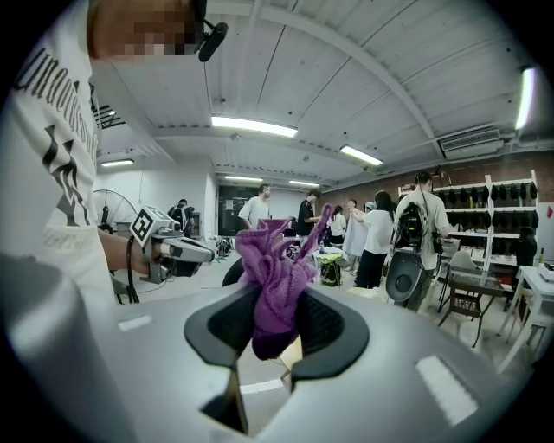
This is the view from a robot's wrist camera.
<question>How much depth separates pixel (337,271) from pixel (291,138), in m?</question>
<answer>Around 0.45 meters deeper.</answer>
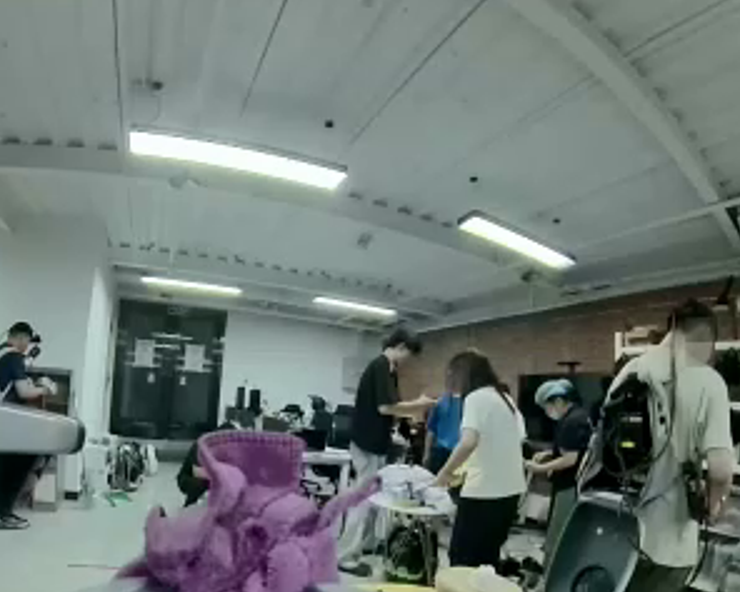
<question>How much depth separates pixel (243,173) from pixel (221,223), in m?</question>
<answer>Around 0.99 meters deeper.</answer>
